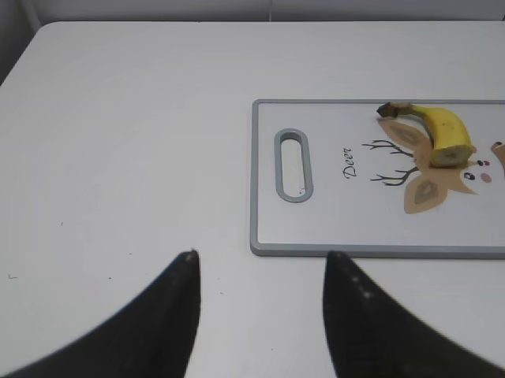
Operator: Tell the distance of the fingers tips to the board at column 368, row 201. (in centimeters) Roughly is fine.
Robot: Estimated at 31 centimeters.
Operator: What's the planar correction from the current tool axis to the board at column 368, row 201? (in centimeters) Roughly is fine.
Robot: The gripper should go 12 centimeters right and 9 centimeters down.
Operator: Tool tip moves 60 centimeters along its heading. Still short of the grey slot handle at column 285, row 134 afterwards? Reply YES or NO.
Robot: NO
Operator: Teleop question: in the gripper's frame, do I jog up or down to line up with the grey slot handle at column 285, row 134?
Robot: Go down.
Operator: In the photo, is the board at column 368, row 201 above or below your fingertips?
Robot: In the photo, the board at column 368, row 201 is above the fingertips.
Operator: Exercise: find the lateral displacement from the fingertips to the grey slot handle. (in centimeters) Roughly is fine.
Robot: From here, 3 centimeters right.
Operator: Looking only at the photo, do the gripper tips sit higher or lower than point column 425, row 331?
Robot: In the photo, the gripper tips appear higher than point column 425, row 331.
